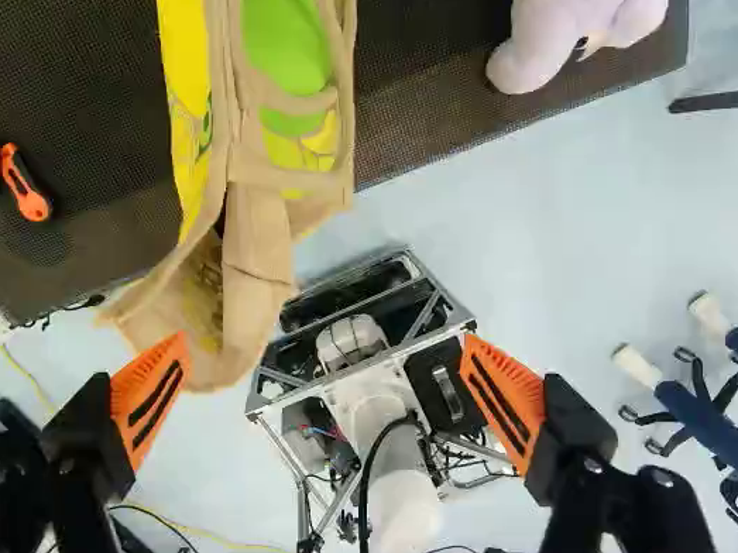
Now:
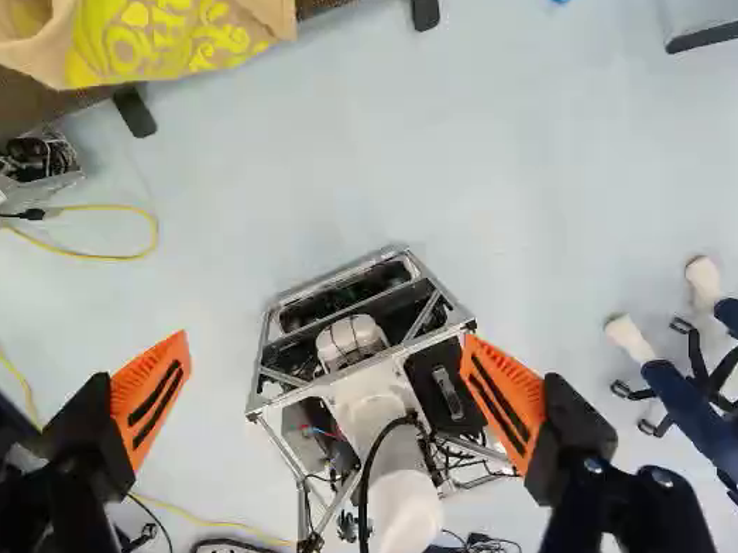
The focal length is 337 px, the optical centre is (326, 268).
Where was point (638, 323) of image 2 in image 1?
[644, 353]
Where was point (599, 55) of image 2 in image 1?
[603, 118]
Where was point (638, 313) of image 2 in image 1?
[644, 344]
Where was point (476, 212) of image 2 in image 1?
[489, 261]
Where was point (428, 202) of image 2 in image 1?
[444, 254]
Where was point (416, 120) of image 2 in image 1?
[433, 183]
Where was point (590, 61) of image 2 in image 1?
[595, 123]
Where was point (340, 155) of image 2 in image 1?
[362, 217]
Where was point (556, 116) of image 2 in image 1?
[564, 174]
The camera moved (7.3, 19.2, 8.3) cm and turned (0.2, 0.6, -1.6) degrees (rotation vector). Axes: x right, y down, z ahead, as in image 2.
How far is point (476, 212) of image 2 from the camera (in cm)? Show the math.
Same point in image 1: (489, 261)
Lens distortion: small
Corrected for the turn = (489, 261) rotated by (-0.2, -0.6, 1.6) degrees = (485, 267)
Shift in y = 267 - 212 = 55 px
Pixels from centre = 267 - 268 = -1 px
Depth = (focal length * move down - pixels from centre * move ahead) / shift = (337 * 19.2 - (-1) * 8.3) / 55 = (6470.4 - (-8.3)) / 55 = 6478.7 / 55 = 117.8 cm
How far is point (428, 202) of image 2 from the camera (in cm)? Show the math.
Same point in image 1: (444, 254)
Lens distortion: small
Corrected for the turn = (444, 254) rotated by (-0.2, -0.6, 1.6) degrees = (440, 258)
Shift in y = 258 - 202 = 56 px
Pixels from centre = 258 - 268 = -10 px
Depth = (focal length * move down - pixels from centre * move ahead) / shift = (337 * 19.2 - (-10) * 8.3) / 56 = (6470.4 - (-83)) / 56 = 6553.4 / 56 = 117.0 cm
